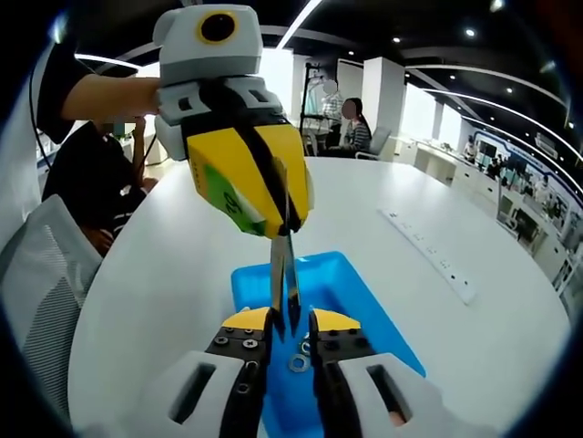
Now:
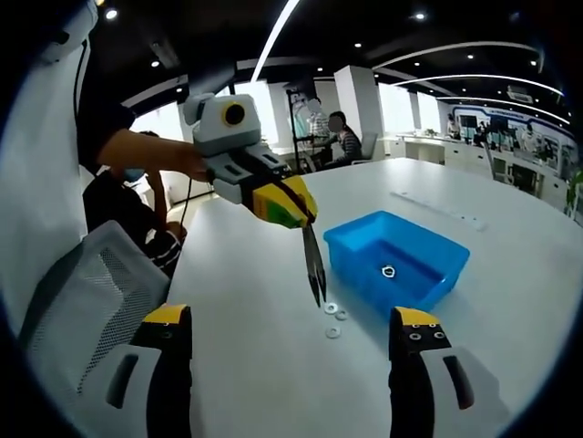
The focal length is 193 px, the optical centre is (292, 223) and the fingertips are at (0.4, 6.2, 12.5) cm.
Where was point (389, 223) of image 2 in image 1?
[341, 271]
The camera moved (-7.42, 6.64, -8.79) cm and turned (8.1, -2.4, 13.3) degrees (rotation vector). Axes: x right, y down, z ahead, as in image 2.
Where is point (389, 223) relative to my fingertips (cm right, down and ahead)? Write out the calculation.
Same point in image 1: (341, 271)
Lens distortion: small
Without the rotation = (341, 271) rotated by (-8.1, 2.4, -13.3) degrees = (366, 287)
Disparity in y = 287 − 223 = 64 px
Pixels from centre = 287 − 223 = 64 px
Depth = (focal length × move down − pixels from centre × move ahead) / disparity = (193 × 6.64 − 64 × (-8.79)) / 64 = (1281.52 − (-562.56)) / 64 = 1844.08 / 64 = 28.8 cm
Right of the camera ≈ 15.9 cm
Down from the camera ≈ 0.0 cm
Offset = (right, down, depth) − fingertips = (15.9, 0.0, 28.8) − (0.4, 6.2, 12.5) = (15.5, -6.2, 16.3) cm
Would the fingertips close on that exact spot? no
